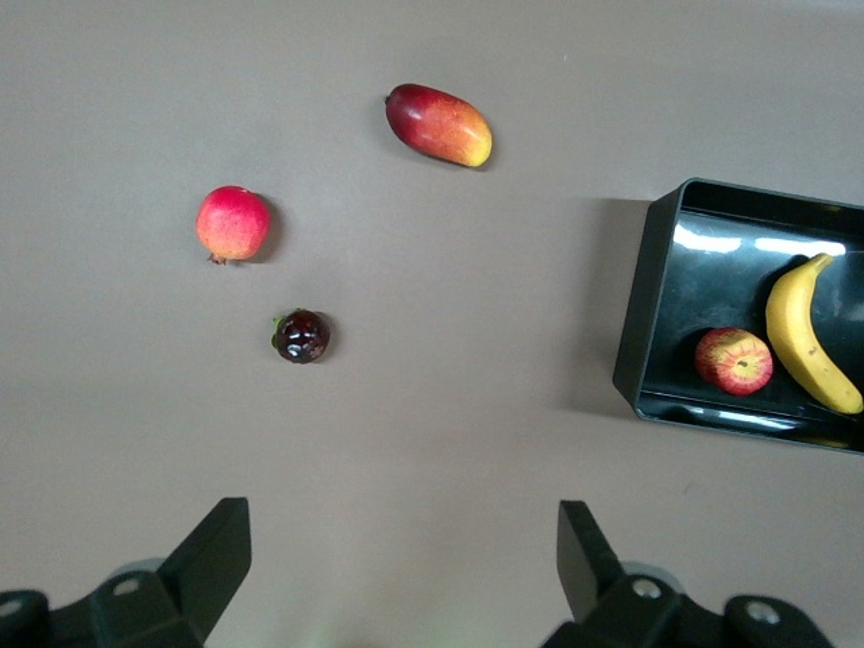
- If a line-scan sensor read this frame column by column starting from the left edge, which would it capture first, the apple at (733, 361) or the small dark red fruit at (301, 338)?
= the small dark red fruit
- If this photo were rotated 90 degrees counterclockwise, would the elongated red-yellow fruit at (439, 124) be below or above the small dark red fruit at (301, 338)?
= above
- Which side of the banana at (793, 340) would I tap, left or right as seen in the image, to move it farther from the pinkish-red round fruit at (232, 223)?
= left
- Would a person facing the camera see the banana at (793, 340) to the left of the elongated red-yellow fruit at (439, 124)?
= yes
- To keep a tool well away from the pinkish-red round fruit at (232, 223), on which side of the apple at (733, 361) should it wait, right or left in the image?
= right
